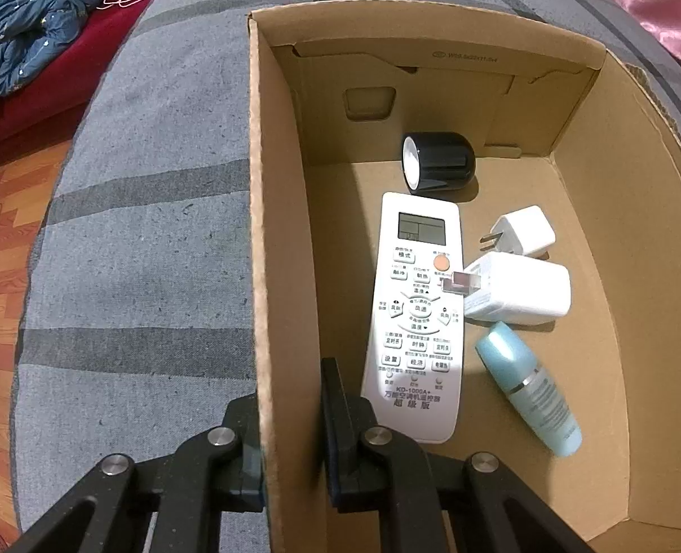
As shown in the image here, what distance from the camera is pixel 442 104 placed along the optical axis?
18.4 centimetres

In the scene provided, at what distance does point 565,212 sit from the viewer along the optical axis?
0.713 ft

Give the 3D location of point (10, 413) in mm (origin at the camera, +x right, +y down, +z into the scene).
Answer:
(-229, 99, 146)

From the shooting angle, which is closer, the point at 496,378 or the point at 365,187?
the point at 496,378

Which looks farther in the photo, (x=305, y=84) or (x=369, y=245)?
(x=369, y=245)

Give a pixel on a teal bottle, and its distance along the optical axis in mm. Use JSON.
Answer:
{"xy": [530, 388], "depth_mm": 148}

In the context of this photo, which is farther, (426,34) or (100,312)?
(100,312)

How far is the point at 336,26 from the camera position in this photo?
5.15 inches

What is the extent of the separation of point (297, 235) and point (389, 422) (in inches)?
3.57

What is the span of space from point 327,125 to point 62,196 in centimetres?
22.3

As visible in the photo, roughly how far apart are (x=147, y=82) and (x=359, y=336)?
0.31m

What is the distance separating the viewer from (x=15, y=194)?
2.991ft

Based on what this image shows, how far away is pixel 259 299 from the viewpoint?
7.3 cm

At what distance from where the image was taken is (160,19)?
1.051ft

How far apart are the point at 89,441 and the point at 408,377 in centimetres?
18.2

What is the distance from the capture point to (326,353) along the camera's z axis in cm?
17.5

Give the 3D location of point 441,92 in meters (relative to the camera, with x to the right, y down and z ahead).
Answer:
(0.062, -0.106, 0.176)

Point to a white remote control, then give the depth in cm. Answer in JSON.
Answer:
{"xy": [417, 318], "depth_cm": 16.4}

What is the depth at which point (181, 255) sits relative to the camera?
19.2 cm
